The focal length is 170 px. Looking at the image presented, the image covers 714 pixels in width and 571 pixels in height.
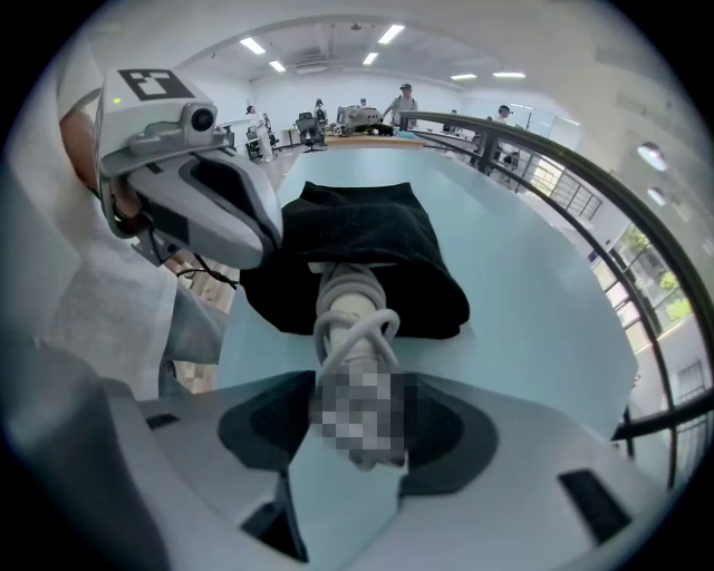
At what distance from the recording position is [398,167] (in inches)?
20.18

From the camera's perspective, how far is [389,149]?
0.708 meters

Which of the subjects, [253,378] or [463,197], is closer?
[253,378]

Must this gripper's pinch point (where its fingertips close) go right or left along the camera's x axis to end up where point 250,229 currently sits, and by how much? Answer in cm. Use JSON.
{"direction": "left", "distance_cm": 5.0}

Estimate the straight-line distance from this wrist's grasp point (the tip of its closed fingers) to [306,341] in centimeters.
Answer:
7.4

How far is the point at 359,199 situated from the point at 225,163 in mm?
287

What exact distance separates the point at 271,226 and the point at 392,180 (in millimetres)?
468

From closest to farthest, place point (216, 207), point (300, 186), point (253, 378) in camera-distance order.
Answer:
point (216, 207)
point (253, 378)
point (300, 186)

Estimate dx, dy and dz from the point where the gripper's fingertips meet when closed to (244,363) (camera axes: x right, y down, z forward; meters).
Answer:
(-0.111, 0.025, 0.041)

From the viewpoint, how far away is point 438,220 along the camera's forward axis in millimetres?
305

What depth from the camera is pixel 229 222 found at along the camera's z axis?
0.071 metres

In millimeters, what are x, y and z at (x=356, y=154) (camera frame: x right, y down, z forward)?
(-9, -601, 639)

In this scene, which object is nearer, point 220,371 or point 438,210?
point 220,371

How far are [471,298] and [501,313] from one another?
0.048 m

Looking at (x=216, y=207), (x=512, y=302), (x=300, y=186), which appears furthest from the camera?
(x=300, y=186)

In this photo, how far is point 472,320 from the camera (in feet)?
0.579

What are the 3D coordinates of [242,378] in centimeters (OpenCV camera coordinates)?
(-11.7, 9.1, 13.8)

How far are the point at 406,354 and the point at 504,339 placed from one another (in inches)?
5.06

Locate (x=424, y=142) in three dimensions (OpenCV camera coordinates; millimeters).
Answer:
(568, -1261, 1125)

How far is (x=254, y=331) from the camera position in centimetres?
16.9

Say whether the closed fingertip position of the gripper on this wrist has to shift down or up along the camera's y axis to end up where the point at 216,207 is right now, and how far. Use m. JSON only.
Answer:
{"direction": "up", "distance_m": 0.095}

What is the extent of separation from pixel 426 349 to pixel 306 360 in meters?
0.121

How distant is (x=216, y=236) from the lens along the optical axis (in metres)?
0.067

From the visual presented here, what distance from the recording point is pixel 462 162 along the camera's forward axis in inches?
26.00

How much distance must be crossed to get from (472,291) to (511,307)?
2.58 inches

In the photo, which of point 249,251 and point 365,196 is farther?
point 365,196

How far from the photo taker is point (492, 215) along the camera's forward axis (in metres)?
0.337
